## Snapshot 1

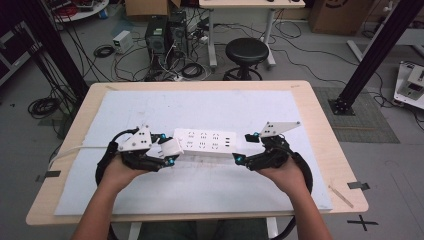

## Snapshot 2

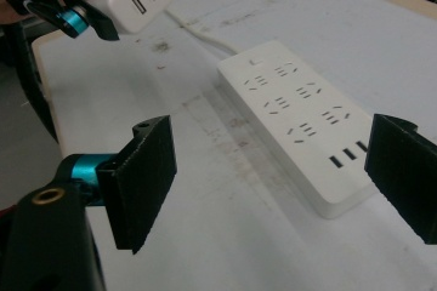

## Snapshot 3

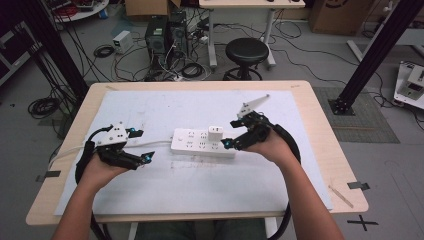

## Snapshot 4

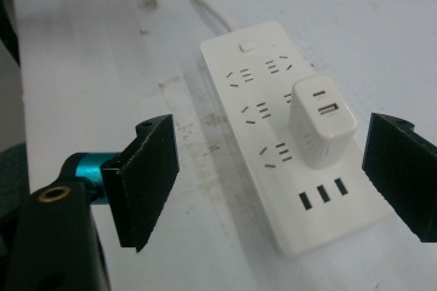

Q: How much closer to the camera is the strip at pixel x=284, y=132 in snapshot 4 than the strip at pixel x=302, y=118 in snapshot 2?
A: 1.4 in
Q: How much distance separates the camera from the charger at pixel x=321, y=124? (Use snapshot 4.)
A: 6.5 in
